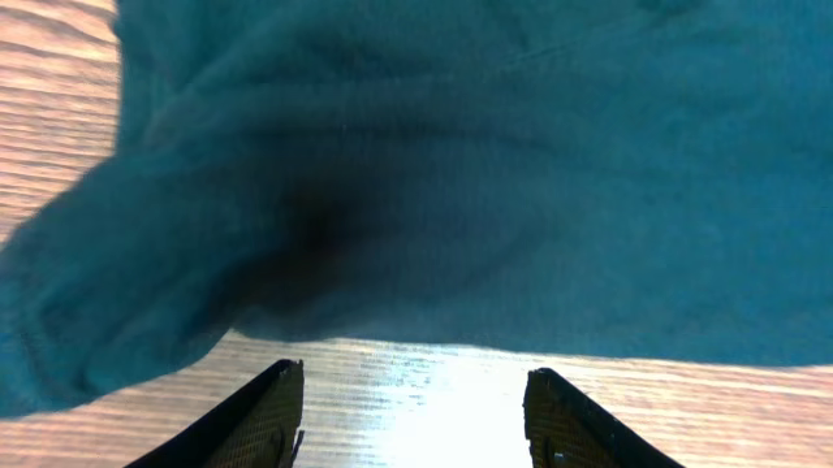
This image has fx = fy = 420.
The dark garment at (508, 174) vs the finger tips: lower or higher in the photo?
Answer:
In the photo, the dark garment at (508, 174) appears higher than the finger tips.
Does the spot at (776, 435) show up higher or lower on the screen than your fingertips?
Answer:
The spot at (776, 435) is lower in the image.
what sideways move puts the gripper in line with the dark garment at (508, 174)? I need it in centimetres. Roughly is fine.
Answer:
3 centimetres to the right, approximately.
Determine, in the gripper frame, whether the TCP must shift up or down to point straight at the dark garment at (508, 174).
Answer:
Shift up.
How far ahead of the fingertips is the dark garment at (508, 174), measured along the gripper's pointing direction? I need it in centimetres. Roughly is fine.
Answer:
6 centimetres more.
